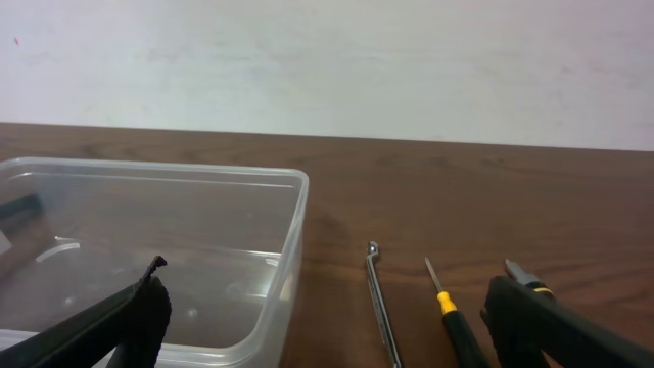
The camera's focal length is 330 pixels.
### what's the in-plane offset to the fat black-and-yellow screwdriver at pixel column 466, row 347 from the tool tip's line
Answer in inches.
4.2 inches right and 5.7 inches down

### fingers to the container at pixel column 109, row 214 how far
Answer in inches.
around 13.9 inches

### How much reach is still needed along the approach axis to get level with the fat black-and-yellow screwdriver at pixel column 466, row 347 in inches?
around 4.0 inches

